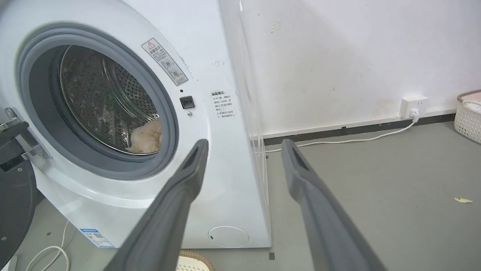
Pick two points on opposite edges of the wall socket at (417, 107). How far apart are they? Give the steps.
Physical size: about 11.2 cm
Opposite edges: (400, 107), (427, 107)
Apparent size = 427 - 400 = 27 px
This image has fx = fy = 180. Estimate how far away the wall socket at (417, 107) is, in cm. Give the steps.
Distance from the camera = focal length * physical size / apparent size = 180 * 11.2 / 27 = 74.7 cm
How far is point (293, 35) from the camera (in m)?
0.708
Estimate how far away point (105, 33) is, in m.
0.284
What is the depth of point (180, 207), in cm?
7.1
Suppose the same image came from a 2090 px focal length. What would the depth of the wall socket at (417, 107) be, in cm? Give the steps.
Distance from the camera = focal length * physical size / apparent size = 2090 * 11.2 / 27 = 867.0 cm
